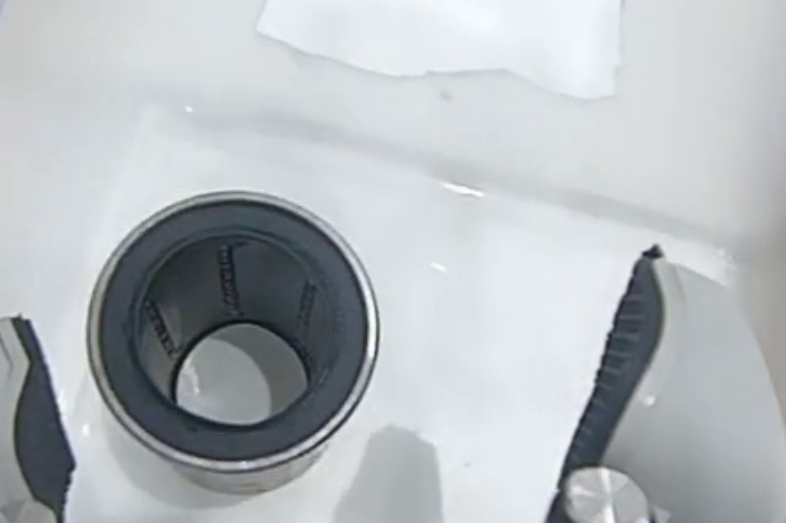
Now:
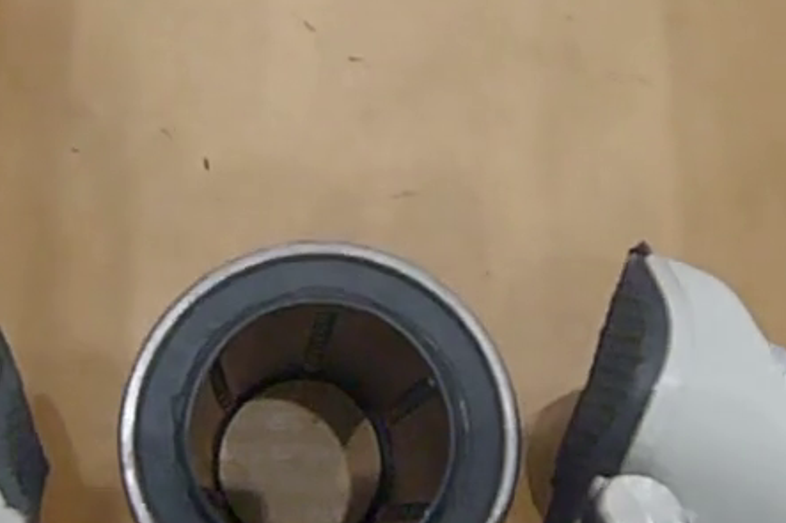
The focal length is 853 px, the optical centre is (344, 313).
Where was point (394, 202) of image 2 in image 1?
out of view
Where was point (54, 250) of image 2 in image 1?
out of view
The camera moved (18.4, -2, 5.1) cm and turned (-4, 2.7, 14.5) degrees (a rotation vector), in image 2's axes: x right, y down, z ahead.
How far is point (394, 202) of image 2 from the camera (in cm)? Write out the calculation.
Same point in image 1: out of view, so can't triangulate
Depth by eye ≈ 19.0 cm
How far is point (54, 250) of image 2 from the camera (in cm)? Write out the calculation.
Same point in image 1: out of view, so can't triangulate
Depth by eye ≈ 18.2 cm
